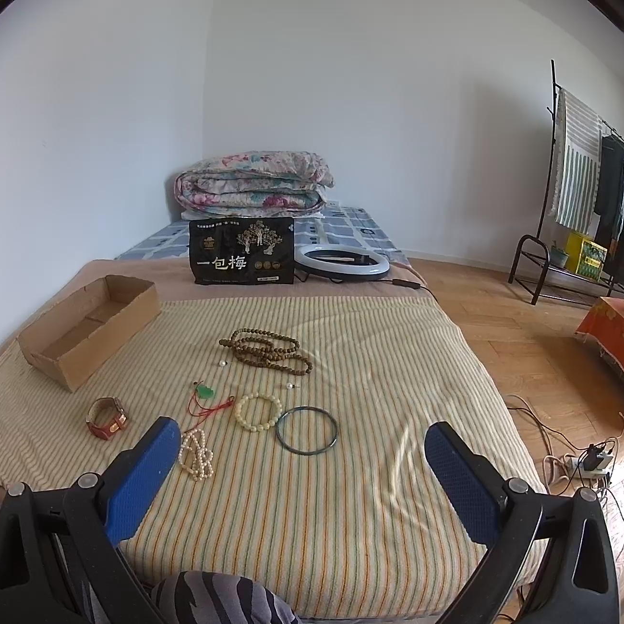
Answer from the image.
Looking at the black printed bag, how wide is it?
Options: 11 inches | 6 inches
6 inches
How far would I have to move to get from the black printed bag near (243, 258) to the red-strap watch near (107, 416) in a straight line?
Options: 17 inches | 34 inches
17 inches
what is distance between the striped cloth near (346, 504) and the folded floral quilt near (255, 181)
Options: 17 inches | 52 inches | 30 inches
52 inches
